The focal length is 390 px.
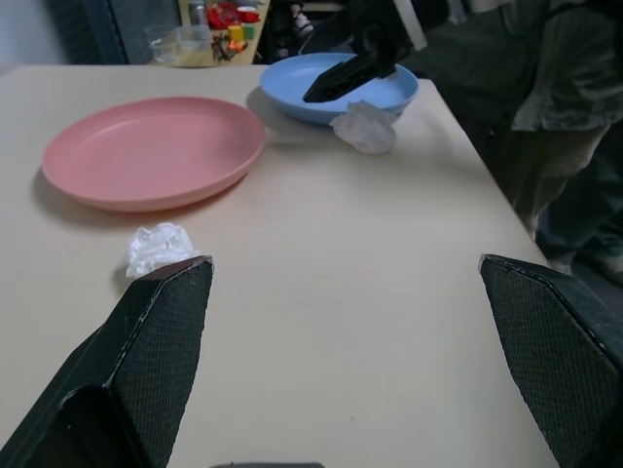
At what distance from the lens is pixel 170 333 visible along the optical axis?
0.243 ft

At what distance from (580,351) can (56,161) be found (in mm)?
401

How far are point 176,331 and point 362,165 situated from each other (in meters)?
0.32

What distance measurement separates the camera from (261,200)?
1.082ft

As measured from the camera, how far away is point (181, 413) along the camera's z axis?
0.08 meters

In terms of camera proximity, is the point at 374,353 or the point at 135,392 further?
the point at 374,353

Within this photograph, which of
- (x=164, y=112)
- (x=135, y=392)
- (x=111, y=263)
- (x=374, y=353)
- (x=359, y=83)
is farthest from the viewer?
(x=164, y=112)

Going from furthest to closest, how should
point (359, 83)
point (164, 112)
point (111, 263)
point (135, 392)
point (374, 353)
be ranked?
point (164, 112) → point (359, 83) → point (111, 263) → point (374, 353) → point (135, 392)

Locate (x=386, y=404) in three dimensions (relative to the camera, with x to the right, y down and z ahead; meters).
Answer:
(0.039, 0.086, 0.197)

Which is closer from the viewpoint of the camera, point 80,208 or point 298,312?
point 298,312

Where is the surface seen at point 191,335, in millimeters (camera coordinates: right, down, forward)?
(-26, 22, 85)

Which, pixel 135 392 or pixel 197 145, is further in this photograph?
pixel 197 145

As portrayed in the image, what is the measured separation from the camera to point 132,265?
0.25 meters

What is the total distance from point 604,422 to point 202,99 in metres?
0.45

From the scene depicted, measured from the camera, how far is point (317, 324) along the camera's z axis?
233 mm

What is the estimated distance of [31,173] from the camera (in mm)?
362

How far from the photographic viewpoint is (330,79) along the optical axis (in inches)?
13.79

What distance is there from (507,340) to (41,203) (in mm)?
365

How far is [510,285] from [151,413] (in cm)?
7.8

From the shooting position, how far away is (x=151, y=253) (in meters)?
0.25

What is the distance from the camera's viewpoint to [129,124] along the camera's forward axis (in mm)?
421

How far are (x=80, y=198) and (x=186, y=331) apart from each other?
10.43 inches

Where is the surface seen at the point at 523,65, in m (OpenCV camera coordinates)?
(0.396, -0.317, 0.714)
